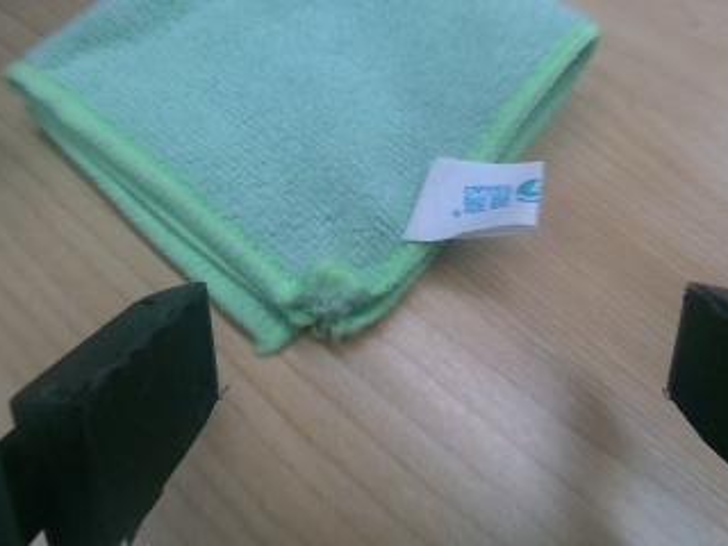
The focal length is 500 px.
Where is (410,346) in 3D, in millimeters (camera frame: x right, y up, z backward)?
(12, -18, -121)

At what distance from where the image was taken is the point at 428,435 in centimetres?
11.1

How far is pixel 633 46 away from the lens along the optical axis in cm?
16.4

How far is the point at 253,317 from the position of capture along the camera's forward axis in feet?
0.408

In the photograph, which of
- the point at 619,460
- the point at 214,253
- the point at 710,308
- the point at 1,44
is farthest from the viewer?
the point at 1,44

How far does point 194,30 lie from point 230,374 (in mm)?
106

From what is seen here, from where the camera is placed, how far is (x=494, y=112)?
0.431 feet

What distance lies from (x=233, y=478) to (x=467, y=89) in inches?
4.51

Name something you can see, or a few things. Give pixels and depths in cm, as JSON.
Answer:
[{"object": "small white label", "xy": [478, 203], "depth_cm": 11.0}]

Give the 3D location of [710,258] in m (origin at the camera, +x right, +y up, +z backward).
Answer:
(0.094, 0.004, -0.127)

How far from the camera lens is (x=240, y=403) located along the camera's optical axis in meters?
0.117

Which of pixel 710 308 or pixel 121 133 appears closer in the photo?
pixel 710 308

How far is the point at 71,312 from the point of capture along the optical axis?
0.130 meters

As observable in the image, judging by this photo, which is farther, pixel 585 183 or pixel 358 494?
pixel 585 183

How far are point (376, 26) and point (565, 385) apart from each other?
0.116 meters

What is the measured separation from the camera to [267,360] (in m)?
0.122

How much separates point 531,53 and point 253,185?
0.084m

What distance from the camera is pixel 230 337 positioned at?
0.125m
